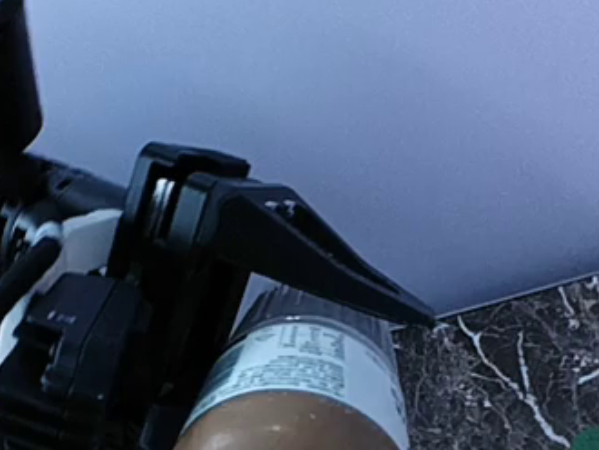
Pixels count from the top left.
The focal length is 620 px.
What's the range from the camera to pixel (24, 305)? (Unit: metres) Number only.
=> 0.129
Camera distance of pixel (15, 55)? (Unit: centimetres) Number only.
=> 19.8
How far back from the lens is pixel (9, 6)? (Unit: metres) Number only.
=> 0.188
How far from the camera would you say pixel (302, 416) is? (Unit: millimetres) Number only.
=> 113
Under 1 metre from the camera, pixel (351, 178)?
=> yes
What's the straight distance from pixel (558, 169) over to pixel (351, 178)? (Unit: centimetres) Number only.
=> 22.6
